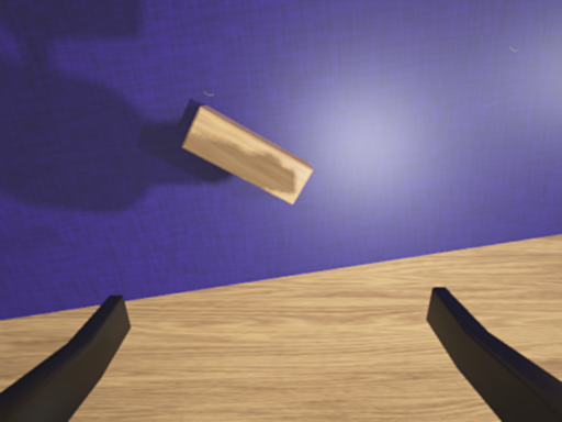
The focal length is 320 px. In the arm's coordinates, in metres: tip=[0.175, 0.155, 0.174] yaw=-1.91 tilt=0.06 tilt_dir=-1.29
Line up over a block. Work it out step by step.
Block: pixel (246, 154)
Spot straight below the gripper: (268, 194)
Error right in the picture ≈ -0.014 m
Error up in the picture ≈ 0.034 m
Picture right, in the arm's axes = (cos(yaw), sin(yaw)) = (cos(-1.91), sin(-1.91)) = (-0.333, -0.943)
Picture up, in the arm's axes = (-sin(yaw), cos(yaw)) = (0.943, -0.333)
Move = error right × picture right + error up × picture up = -0.014 × (-0.333, -0.943) + 0.034 × (0.943, -0.333) = (0.037, 0.002) m
Goal = tip + move = (0.175, 0.155) + (0.037, 0.002) = (0.212, 0.157) m
Length of the move = √(0.037² + 0.002²) = 0.037 m
Already lined up (within 0.02 m)? 0.037 ≥ 0.02, so no
